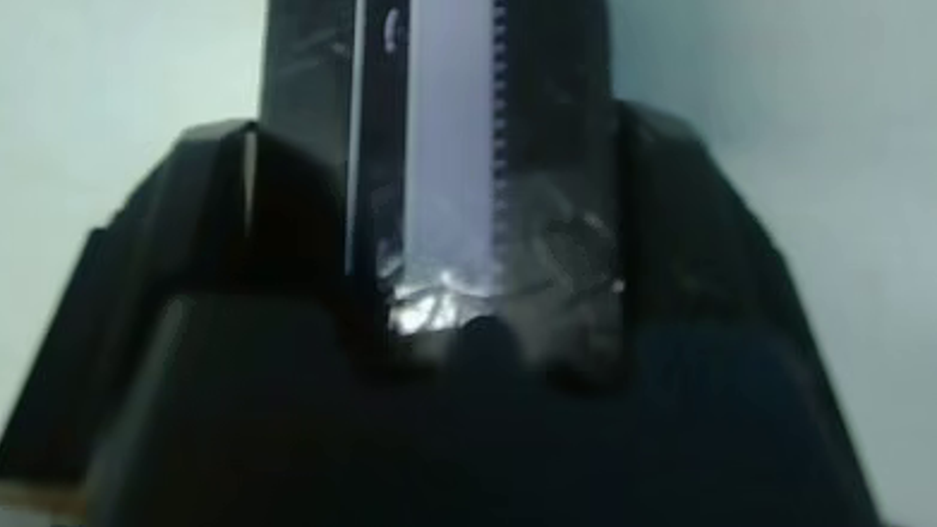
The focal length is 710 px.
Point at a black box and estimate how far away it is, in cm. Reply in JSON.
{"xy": [434, 65], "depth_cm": 9.8}
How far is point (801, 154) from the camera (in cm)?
18.4
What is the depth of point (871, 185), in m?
0.18
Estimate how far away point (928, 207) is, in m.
0.17
